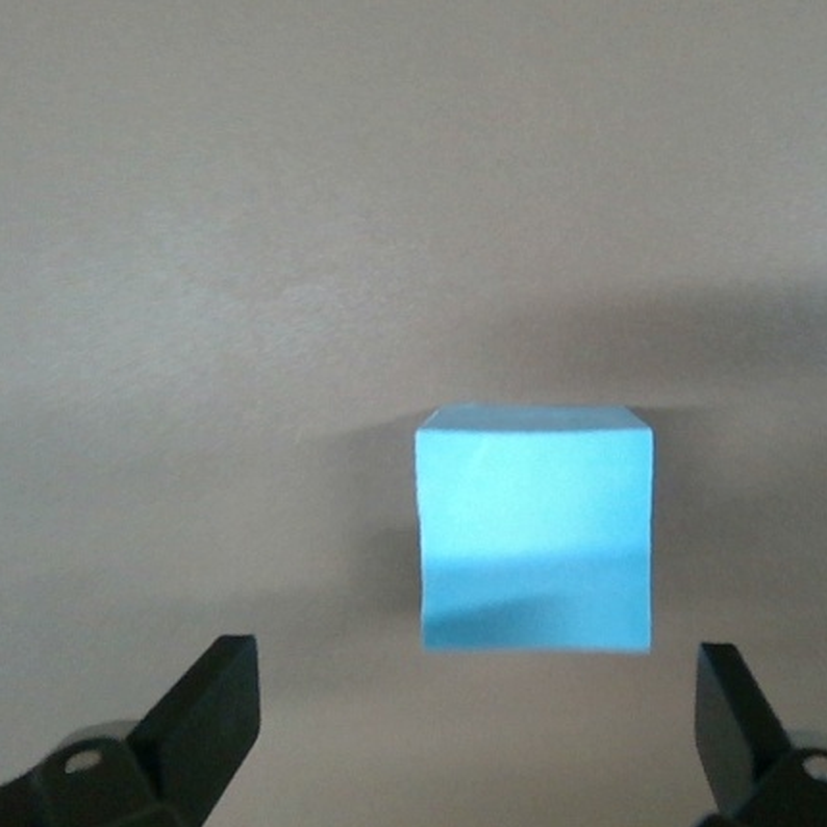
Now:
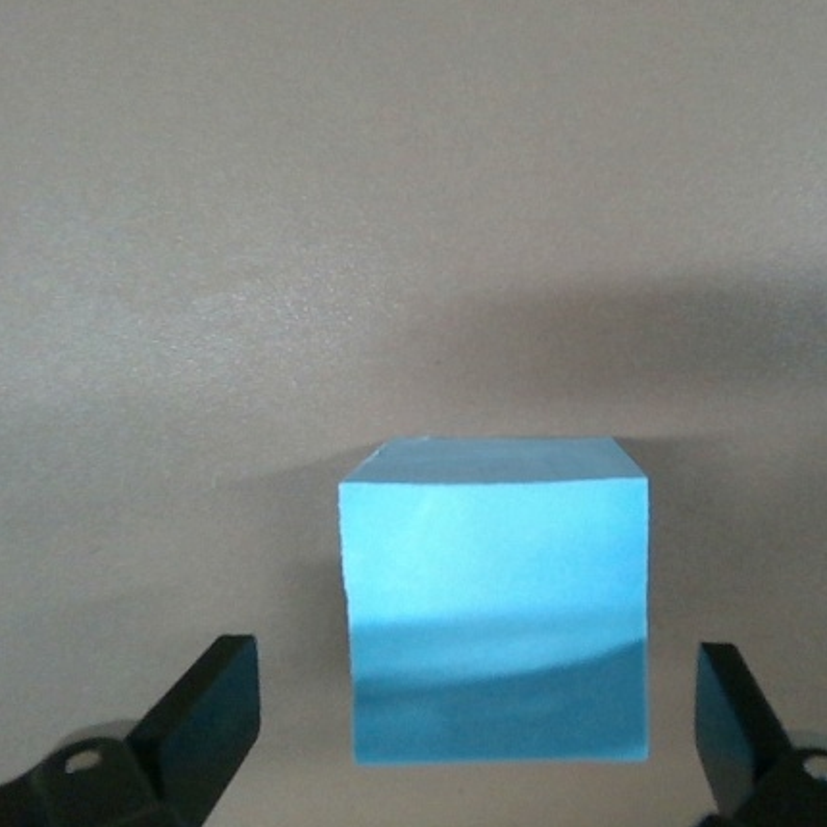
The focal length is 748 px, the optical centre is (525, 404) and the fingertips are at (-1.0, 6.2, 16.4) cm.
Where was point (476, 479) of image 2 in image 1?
[520, 429]
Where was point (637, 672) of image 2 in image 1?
[642, 584]
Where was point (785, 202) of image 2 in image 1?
[770, 214]
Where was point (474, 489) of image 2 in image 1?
[518, 436]
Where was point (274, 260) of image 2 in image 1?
[350, 258]
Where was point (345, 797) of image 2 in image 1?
[403, 726]
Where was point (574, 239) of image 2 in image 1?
[595, 243]
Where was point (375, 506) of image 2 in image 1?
[444, 448]
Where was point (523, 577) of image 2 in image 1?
[555, 508]
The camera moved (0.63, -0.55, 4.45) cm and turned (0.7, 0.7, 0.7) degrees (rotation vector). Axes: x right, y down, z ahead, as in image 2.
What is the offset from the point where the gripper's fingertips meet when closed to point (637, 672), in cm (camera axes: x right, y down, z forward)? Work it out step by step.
In image 1: (642, 584)
Lens distortion: small
Without the rotation = (642, 584) rotated by (-0.7, -0.7, -0.7) degrees = (635, 592)
Disparity in y = 592 - 672 = -80 px
Pixels from centre = 592 - 404 = 188 px
Depth = (focal length * move down - pixels from centre * move ahead) / disparity = (748 * (-0.55) - 188 * 4.45) / (-80) = (-411.4 - 836.6) / (-80) = -1248 / (-80) = 15.6 cm
Right of the camera = (x - centre x) * depth / focal length = (637 - 525) * 15.6 / 748 = 2.3 cm
Down from the camera = (y - centre y) * depth / focal length = (672 - 404) * 15.6 / 748 = 5.6 cm
From the fingertips = (right, down, depth) - fingertips = (2.3, 5.6, 15.6) - (-1.0, 6.2, 16.4) = (3.3, -0.6, -0.8) cm
Would the fingertips close on that exact spot? maybe
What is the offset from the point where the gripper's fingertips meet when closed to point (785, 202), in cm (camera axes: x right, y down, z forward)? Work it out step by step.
In image 1: (770, 214)
Lens distortion: small
Without the rotation = (770, 214) rotated by (-0.7, -0.7, -0.7) degrees = (757, 222)
Disparity in x = 757 - 785 = -28 px
Pixels from centre = 757 - 525 = 232 px
Depth = (focal length * move right - pixels from centre * move ahead) / disparity = (748 * 0.63 - 232 * 4.45) / (-28) = (471.24 - 1032.4) / (-28) = -561.16 / (-28) = 20.0 cm
Right of the camera = (x - centre x) * depth / focal length = (785 - 525) * 20.0 / 748 = 7.0 cm
Down from the camera = (y - centre y) * depth / focal length = (202 - 404) * 20.0 / 748 = -5.4 cm
From the fingertips = (right, down, depth) - fingertips = (7.0, -5.4, 20.0) - (-1.0, 6.2, 16.4) = (8.0, -11.6, 3.6) cm
Would the fingertips close on that exact spot? no
